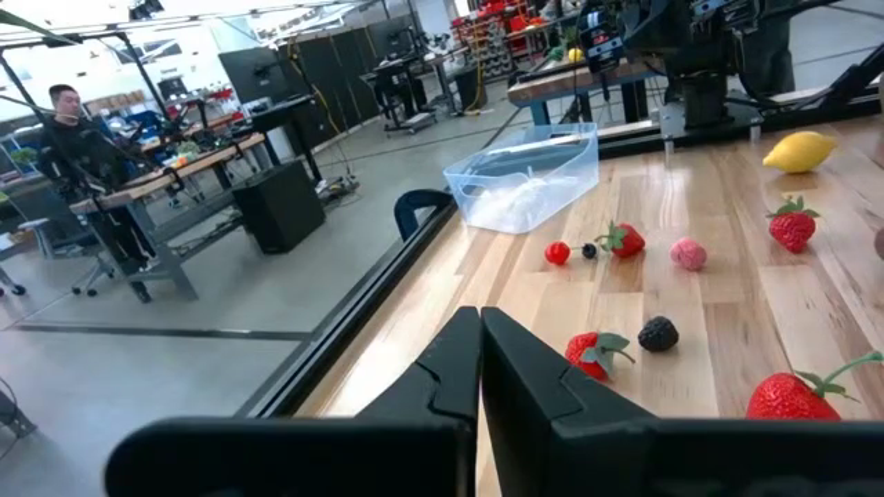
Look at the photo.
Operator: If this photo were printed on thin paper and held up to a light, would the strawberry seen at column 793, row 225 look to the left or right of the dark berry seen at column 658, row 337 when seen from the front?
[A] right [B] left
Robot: [A]
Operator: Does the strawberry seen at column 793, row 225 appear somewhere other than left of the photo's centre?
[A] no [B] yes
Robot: [B]
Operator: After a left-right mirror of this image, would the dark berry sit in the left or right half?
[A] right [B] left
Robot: [B]
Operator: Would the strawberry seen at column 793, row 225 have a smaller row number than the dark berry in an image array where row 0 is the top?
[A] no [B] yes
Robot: [B]
